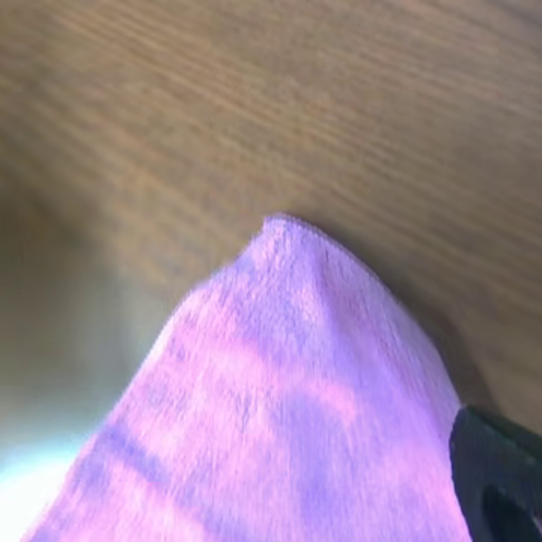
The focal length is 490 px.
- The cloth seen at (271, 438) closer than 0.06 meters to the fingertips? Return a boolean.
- false
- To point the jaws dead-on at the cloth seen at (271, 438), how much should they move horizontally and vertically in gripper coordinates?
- 0.030 meters to the right, then 0.095 meters down
